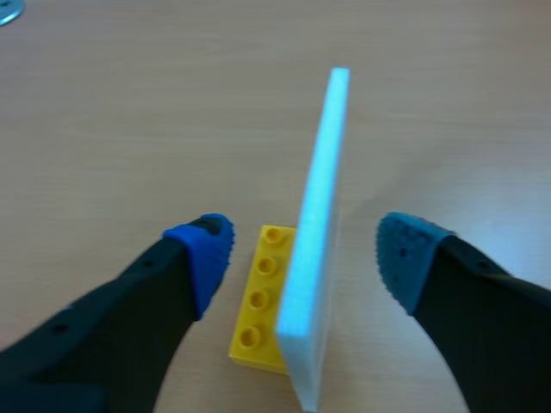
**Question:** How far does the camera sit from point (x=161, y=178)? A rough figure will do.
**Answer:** 9 in

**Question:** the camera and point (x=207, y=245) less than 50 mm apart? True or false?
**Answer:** False

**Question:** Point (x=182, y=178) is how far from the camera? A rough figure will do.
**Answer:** 8 in

